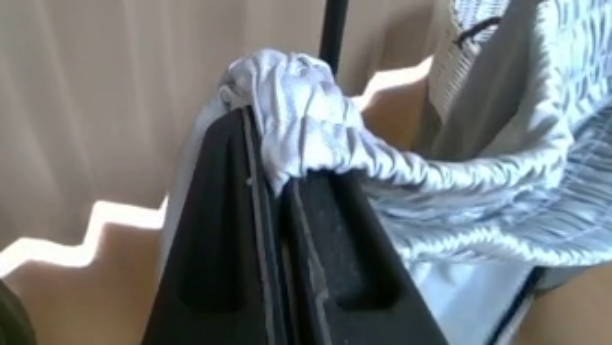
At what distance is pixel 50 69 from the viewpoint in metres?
0.791

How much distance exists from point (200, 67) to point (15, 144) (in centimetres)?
32.3

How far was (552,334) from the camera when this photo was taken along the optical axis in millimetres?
1122

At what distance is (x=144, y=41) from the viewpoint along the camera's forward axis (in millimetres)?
870

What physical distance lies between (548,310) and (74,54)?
36.82 inches

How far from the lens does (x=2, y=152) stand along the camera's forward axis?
0.822 meters

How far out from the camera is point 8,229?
0.929m

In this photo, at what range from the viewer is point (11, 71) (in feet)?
2.457

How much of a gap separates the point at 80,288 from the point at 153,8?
0.510 metres

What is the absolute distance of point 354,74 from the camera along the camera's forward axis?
4.253 ft

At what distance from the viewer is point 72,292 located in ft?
3.297

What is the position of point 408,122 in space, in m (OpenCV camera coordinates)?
(0.218, -0.109, 1.350)

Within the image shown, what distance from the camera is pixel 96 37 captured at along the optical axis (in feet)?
2.651

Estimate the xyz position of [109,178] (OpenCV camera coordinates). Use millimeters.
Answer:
(-346, 11, 1013)

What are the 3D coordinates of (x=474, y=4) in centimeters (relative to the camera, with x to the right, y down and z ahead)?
(24.3, -24.6, 90.8)
